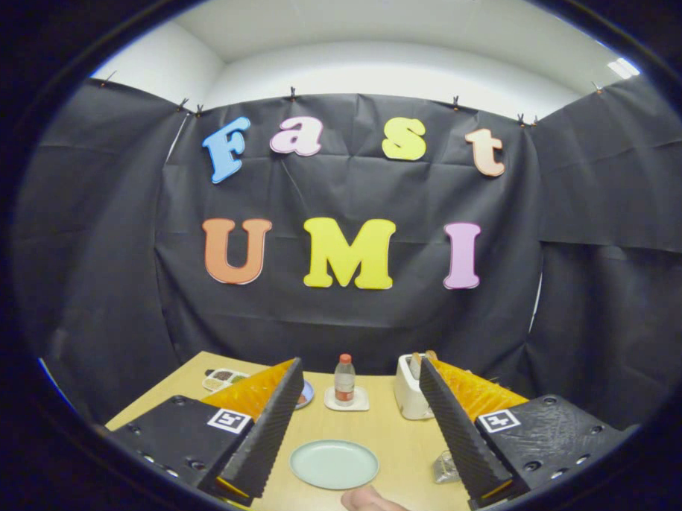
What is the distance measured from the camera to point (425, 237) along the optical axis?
0.918 m

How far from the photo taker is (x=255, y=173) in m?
0.931

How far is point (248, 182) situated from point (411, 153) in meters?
0.707

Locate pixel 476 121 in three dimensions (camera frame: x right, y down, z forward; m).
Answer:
(0.640, -0.765, 0.856)

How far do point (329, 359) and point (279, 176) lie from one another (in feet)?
2.948

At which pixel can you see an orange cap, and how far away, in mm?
[346,358], 591 mm

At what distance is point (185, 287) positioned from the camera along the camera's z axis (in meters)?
0.916

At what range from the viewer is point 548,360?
2.051 ft

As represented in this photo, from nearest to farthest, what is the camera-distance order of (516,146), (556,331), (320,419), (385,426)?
(385,426), (320,419), (556,331), (516,146)

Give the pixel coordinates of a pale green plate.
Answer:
[333, 464]

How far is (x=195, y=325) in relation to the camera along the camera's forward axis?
93.6 centimetres

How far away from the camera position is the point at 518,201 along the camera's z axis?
0.830 meters

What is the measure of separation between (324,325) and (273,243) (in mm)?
426

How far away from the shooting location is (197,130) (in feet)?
2.983

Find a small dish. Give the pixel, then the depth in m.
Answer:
(223, 378), 0.677 m

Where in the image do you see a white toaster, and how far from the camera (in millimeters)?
(412, 388), 508 millimeters

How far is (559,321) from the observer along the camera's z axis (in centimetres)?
63.2

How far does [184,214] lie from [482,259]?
1337 mm

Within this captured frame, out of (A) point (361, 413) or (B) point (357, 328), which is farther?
(B) point (357, 328)

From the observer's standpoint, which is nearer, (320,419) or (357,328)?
(320,419)

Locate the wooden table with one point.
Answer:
(396, 440)

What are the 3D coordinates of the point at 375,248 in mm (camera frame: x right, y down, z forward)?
(133, -32, 932)
